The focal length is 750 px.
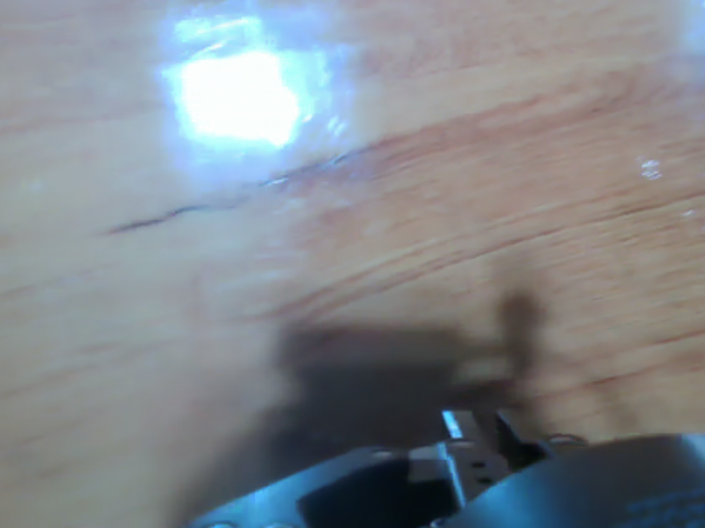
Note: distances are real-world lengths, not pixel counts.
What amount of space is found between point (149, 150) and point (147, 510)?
0.645ft

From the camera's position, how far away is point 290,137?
41.0 centimetres

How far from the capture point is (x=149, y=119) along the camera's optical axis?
0.401 metres

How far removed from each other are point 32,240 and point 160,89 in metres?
0.105

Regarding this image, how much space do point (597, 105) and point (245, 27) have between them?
0.659 feet

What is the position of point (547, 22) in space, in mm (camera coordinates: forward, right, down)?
(419, 109, -135)

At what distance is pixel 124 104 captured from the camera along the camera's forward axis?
0.399 meters

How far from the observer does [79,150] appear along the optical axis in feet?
1.307

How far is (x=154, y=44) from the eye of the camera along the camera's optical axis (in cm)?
39.8

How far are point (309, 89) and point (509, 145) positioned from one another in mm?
116

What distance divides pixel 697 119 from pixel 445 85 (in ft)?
0.489

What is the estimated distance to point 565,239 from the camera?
433 mm

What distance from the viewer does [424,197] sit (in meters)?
0.421

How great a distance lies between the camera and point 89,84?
39.6cm

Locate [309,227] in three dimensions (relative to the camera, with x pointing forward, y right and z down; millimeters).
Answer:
(415, -24, -20)

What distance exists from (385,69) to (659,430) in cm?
26.7

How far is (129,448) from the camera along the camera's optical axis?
1.360 feet

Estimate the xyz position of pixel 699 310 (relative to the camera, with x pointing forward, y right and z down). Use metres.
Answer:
(0.446, 0.205, 0.028)
